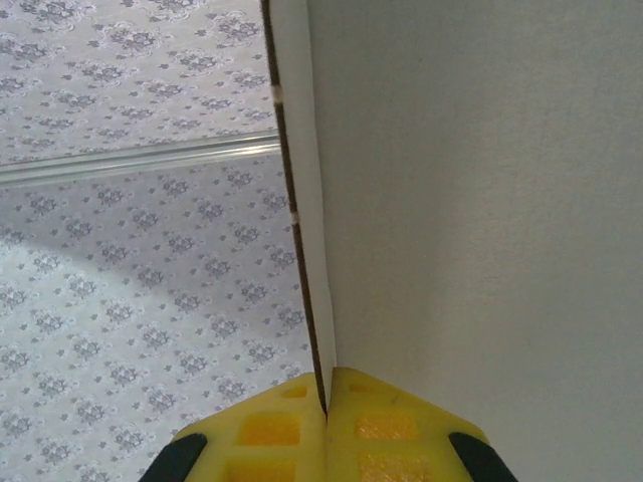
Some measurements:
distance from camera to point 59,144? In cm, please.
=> 70.2 centimetres from the camera.
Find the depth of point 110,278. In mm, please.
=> Point 110,278 sits about 757 millimetres away.
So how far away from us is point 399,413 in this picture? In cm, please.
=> Its depth is about 7.1 centimetres.
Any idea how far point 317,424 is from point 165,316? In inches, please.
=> Estimated: 29.7 inches.
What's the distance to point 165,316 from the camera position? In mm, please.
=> I'd say 750 millimetres.
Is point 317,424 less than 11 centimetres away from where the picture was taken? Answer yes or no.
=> yes
